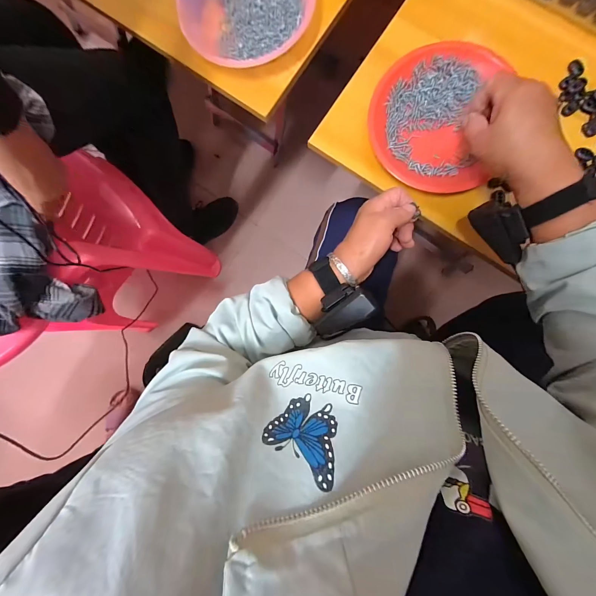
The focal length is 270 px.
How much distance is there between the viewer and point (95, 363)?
1.013m

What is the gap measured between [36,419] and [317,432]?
52.13 inches

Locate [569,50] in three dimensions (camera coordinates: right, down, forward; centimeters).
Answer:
(35.8, -32.6, 35.1)

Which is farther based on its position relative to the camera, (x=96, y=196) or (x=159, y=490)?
(x=96, y=196)

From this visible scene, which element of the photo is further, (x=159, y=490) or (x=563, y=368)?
(x=563, y=368)

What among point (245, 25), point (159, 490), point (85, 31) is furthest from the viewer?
point (85, 31)

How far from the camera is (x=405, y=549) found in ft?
0.424

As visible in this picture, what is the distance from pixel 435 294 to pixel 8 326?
105.0cm

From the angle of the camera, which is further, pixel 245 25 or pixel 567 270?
pixel 245 25

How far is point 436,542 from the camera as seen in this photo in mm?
136

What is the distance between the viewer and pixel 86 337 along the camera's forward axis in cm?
96.1

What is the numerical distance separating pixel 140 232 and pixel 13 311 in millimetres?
316

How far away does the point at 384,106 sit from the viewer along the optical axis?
368mm

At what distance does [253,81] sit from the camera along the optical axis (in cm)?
40.5

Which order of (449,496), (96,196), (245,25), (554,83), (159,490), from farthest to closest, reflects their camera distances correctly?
(96,196), (245,25), (554,83), (449,496), (159,490)

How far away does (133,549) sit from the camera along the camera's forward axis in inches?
3.85

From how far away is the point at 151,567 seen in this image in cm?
9.7

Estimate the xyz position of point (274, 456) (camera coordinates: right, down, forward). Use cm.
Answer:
(-1.4, 9.1, 15.3)

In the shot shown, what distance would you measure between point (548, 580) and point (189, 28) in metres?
0.644

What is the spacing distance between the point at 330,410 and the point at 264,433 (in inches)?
1.80

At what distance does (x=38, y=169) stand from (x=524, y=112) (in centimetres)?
52.9

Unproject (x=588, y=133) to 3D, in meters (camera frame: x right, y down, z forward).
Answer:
(0.385, -0.218, 0.353)

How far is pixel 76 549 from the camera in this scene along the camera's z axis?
0.322ft
